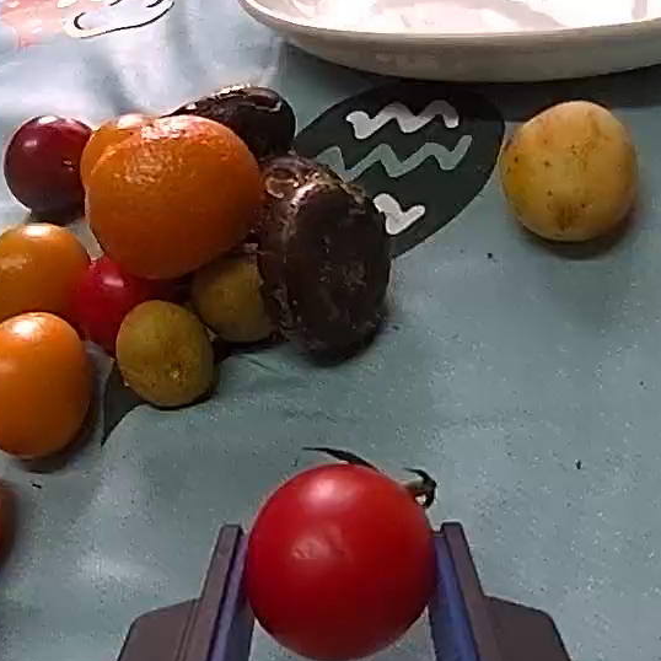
camera-to-red tomato at (339, 551) distance: 0.103 meters
the red tomato at (339, 551) real width: 0.028 meters
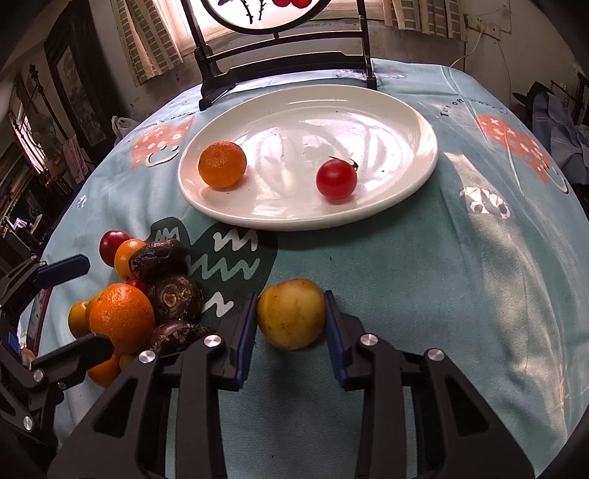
camera-to-red cherry tomato at (336, 180) distance: 0.152 meters
the red cherry tomato at (336, 180) real width: 0.030 meters
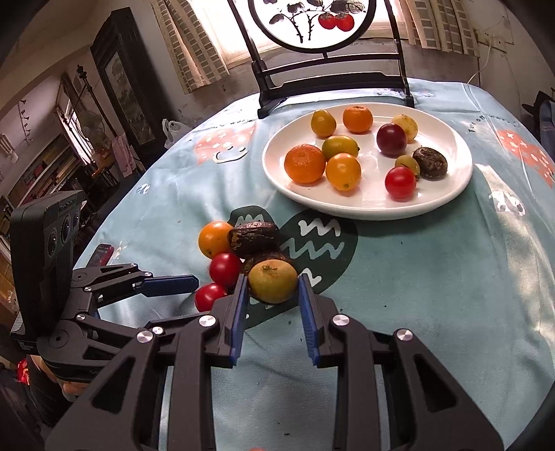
camera-to-red cherry tomato at (399, 179) distance: 0.162 meters
the yellow-brown round fruit at (272, 279) real width: 0.028 meters
